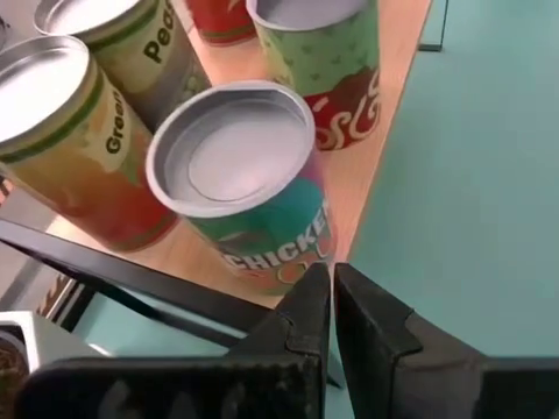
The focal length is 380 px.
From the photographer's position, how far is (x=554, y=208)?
1.066ft

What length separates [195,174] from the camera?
144 millimetres

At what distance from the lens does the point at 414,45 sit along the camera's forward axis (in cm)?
26.3

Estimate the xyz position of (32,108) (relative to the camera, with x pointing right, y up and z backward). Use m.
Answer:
(-0.100, 0.041, -0.156)

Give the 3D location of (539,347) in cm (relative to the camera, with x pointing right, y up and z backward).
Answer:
(19.9, -10.6, -27.6)

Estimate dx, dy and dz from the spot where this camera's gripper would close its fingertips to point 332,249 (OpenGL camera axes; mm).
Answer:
(12, 0, -81)

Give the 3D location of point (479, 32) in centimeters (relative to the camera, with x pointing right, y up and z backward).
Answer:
(24.8, 22.0, -45.5)

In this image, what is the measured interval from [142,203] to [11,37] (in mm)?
3077

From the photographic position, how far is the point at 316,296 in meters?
0.081

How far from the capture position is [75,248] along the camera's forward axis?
0.197 meters

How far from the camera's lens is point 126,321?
377 millimetres

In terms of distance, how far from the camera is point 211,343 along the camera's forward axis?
0.343 meters

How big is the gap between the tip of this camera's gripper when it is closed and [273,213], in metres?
0.035

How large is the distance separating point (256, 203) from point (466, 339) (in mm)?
252

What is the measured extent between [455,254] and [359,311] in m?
0.290

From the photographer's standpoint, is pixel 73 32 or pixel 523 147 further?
pixel 523 147

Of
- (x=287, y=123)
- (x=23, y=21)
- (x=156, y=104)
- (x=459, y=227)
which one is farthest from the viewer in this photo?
(x=23, y=21)

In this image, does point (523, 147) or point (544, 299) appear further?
point (523, 147)

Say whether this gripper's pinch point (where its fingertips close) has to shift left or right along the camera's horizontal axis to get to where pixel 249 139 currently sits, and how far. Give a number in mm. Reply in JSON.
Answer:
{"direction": "left", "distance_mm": 27}

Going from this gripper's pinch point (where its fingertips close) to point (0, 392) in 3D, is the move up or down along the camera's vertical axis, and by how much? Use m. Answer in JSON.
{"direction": "down", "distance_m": 0.087}

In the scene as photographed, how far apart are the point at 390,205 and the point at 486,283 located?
10.9cm

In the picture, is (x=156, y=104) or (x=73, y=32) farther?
(x=156, y=104)

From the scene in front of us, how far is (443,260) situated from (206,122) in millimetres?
258

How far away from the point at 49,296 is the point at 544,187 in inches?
62.55

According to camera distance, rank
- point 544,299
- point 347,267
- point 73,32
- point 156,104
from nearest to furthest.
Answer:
point 347,267 → point 73,32 → point 156,104 → point 544,299

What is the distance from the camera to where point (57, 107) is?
0.152 meters

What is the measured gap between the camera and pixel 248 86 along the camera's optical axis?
15.3 cm
